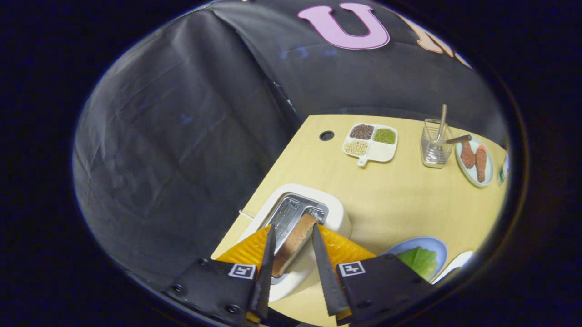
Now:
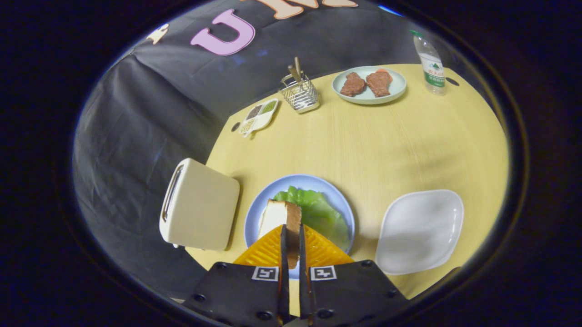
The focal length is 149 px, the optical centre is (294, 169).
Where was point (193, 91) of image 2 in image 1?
[277, 69]
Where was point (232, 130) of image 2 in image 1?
[320, 137]
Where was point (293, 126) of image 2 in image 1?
[418, 178]
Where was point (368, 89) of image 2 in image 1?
[474, 166]
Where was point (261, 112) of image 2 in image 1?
[376, 138]
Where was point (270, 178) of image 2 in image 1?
[391, 233]
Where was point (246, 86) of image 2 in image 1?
[350, 91]
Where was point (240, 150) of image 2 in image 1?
[344, 176]
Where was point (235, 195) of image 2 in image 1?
hidden
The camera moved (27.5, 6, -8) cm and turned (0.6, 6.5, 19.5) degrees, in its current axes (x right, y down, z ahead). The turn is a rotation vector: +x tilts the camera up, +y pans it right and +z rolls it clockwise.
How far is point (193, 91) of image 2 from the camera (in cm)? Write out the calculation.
Match in image 1: (277, 69)
Lens distortion: too large to triangulate
Depth by eye ≈ 58.4 cm
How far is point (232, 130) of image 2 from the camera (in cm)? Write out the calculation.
Match in image 1: (320, 137)
Lens distortion: too large to triangulate
Depth by eye ≈ 61.2 cm
